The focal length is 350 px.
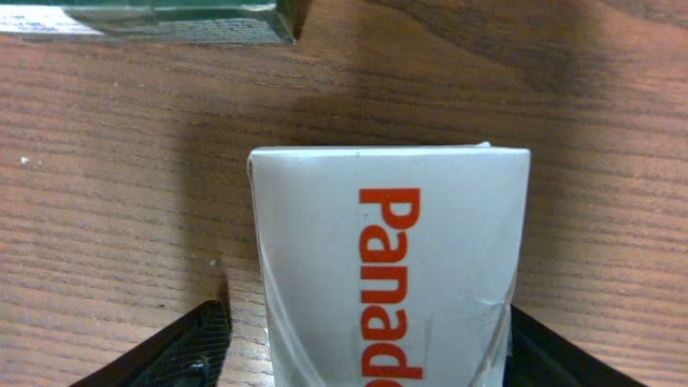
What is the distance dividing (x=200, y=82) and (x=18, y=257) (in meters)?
0.070

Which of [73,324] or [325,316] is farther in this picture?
[73,324]

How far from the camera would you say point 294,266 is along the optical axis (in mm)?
64

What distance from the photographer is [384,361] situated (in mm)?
65

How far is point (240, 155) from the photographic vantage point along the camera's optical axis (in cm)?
8.9

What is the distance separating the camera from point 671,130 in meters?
0.087

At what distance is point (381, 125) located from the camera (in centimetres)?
8.7

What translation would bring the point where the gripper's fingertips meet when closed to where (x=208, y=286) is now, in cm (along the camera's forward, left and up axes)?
(0.0, 3.7, 0.8)

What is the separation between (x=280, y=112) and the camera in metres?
0.087

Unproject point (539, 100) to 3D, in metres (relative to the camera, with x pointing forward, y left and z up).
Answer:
(0.086, -0.048, 0.023)

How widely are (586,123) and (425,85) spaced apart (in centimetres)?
4.2

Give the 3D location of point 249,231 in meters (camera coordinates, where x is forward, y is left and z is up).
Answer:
(0.093, 0.026, -0.010)

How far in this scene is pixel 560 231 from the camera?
9.3cm

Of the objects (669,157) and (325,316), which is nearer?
(325,316)

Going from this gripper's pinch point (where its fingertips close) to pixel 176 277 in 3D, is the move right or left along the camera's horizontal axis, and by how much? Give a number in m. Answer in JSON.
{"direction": "left", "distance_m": 0.046}

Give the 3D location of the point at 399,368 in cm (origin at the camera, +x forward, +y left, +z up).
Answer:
(6.5, -1.0, -3.2)

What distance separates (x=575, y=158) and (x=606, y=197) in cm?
1.4

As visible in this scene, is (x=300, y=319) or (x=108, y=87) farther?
(x=108, y=87)

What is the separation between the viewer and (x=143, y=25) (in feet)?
0.213

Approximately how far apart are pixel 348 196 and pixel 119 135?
65mm

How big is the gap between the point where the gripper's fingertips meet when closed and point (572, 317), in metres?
0.065

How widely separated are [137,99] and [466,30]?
82 millimetres

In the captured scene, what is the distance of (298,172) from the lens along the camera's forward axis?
2.45 inches
